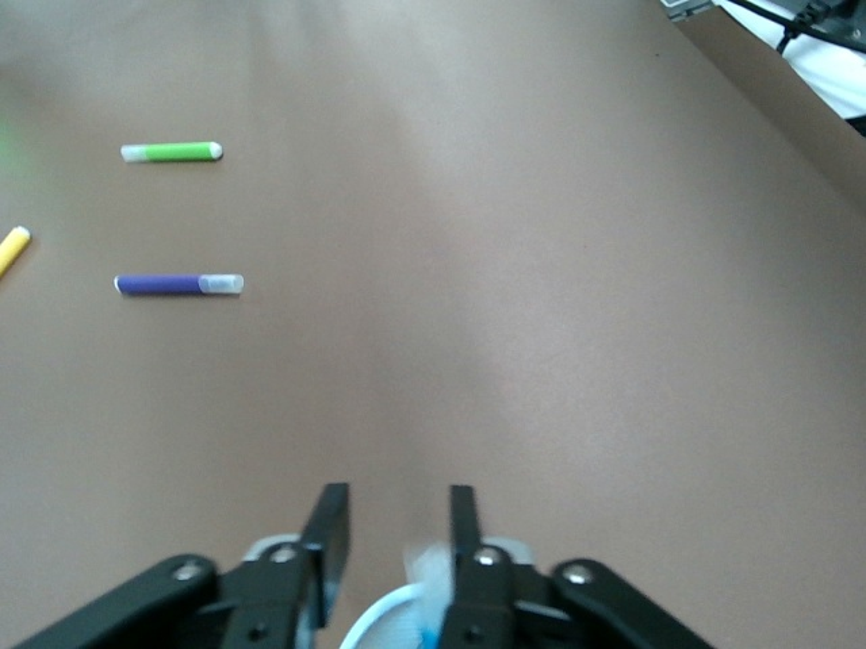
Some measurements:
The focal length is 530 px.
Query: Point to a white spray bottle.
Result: No white spray bottle in view, so I can't say.
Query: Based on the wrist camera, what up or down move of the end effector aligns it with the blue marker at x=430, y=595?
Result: down 0.046 m
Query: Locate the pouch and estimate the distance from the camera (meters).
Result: I'd need a view that shows the pouch, and this one doesn't.
